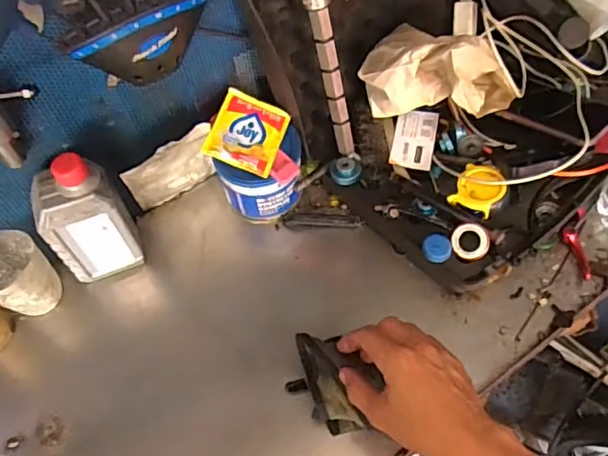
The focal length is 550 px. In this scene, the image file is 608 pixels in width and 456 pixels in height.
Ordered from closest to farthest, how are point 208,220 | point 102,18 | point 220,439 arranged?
point 102,18 → point 220,439 → point 208,220

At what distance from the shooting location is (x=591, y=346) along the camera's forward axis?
1.133 meters

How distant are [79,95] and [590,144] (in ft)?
1.764

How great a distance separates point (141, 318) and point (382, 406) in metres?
0.315

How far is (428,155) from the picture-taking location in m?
0.657

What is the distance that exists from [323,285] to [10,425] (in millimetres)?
377

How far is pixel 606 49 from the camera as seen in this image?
71.9 cm

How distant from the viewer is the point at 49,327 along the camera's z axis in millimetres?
646

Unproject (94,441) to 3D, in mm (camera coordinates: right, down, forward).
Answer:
(-217, 221, 572)

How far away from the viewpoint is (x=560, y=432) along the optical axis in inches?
43.66

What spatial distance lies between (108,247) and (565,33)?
0.589 meters

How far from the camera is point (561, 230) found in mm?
642

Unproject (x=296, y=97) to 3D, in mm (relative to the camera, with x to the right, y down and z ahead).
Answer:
(-8, -154, 639)

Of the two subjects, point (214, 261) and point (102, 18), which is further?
point (214, 261)

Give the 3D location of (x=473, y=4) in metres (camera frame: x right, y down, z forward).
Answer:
(0.223, -0.294, 0.711)

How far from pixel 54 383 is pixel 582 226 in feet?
2.122

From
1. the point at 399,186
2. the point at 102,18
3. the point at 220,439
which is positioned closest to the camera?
the point at 102,18

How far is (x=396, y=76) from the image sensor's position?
0.609m

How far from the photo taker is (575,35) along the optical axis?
2.052 feet

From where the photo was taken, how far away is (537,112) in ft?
2.250

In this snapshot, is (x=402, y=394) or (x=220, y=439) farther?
(x=220, y=439)

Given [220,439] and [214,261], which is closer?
[220,439]

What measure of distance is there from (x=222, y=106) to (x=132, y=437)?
1.220 feet
